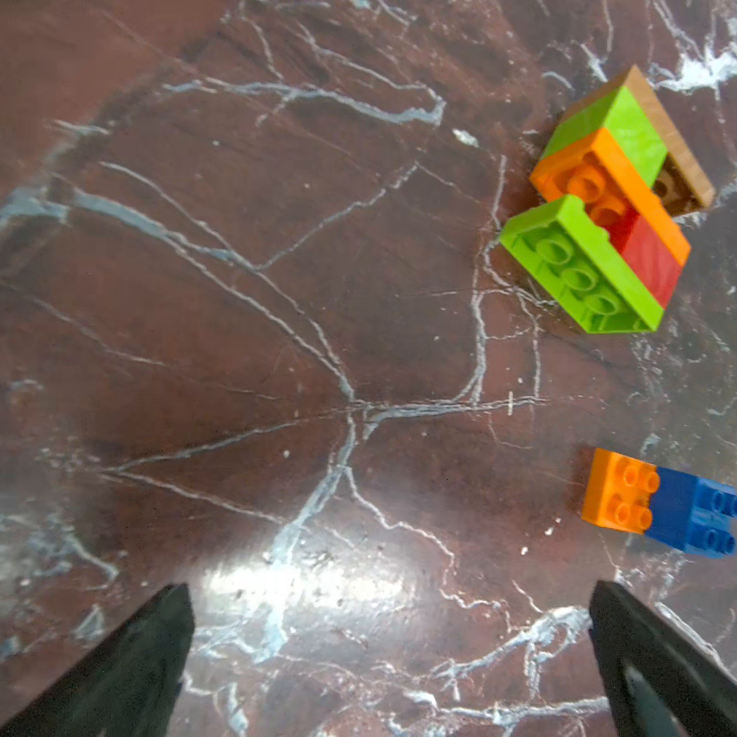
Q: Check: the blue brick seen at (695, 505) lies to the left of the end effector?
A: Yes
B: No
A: B
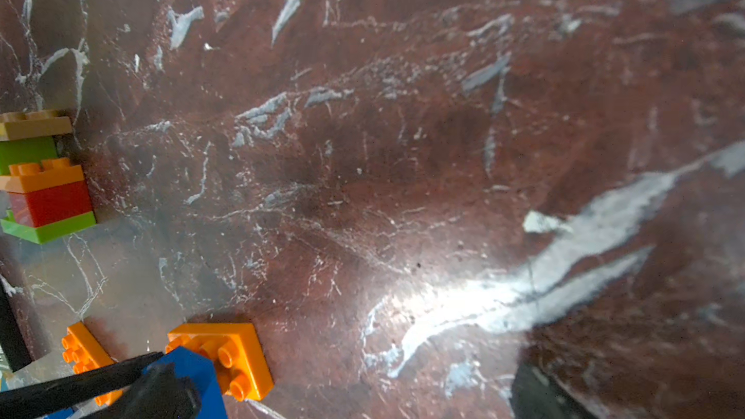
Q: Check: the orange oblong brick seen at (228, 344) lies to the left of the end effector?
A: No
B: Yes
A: B
